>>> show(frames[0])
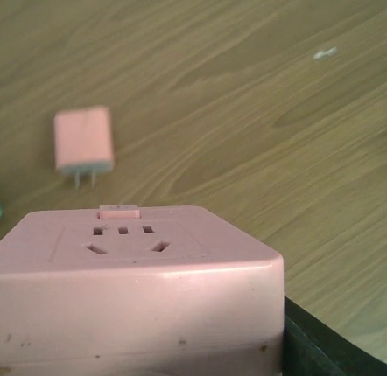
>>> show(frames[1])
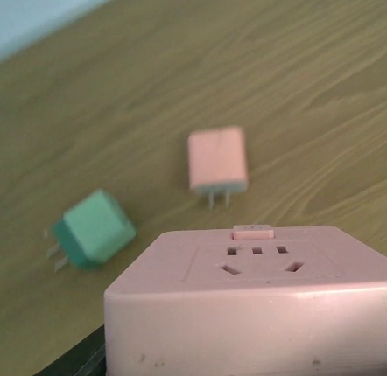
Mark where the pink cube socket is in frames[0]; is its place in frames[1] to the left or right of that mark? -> right
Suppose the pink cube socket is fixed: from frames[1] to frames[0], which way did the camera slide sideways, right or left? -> right
